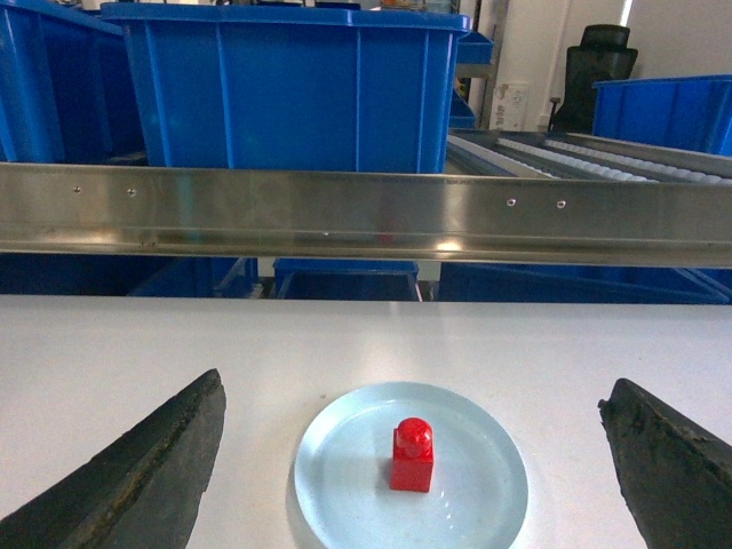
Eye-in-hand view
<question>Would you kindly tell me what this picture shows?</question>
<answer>It shows a pale plate with a small red item on it on a white surface, with a metal beam and blue containers behind and a dark gripper finger on each side.</answer>
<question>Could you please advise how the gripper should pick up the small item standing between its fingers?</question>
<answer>Close the fingers gently on both sides of it and lift straight up so that it doesn't tip over.</answer>
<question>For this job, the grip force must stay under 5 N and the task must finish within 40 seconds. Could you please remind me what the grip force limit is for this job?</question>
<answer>The grip force must stay under 5 N.</answer>
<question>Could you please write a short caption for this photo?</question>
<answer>A small red object stands on a pale blue plate between two dark gripper fingers.</answer>
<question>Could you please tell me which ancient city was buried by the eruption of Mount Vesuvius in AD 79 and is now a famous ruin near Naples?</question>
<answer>Pompeii</answer>
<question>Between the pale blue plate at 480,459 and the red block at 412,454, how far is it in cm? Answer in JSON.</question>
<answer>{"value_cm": 7.6}</answer>
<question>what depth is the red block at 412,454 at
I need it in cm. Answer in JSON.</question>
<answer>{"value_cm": 34.5}</answer>
